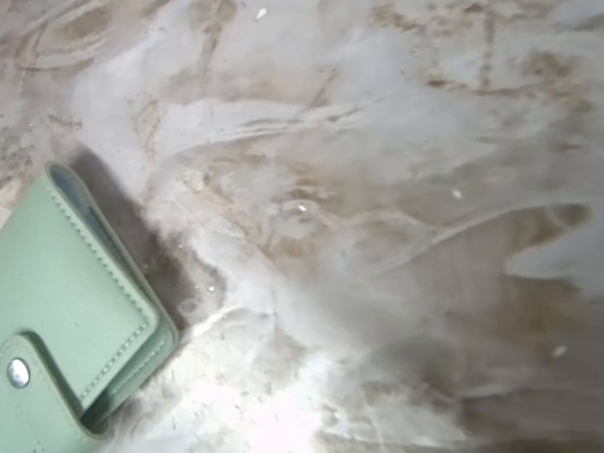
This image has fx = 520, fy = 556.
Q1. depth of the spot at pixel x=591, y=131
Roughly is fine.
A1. 0.14 metres

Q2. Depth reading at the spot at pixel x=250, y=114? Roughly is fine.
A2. 0.16 metres

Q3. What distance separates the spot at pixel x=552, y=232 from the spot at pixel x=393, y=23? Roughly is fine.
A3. 0.06 metres

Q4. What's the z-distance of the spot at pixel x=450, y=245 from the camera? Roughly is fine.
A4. 0.15 metres

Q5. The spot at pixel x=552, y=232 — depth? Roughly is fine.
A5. 0.14 metres

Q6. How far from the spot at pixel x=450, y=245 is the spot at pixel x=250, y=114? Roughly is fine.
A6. 0.07 metres

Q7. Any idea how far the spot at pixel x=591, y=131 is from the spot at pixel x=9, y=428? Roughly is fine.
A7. 0.19 metres

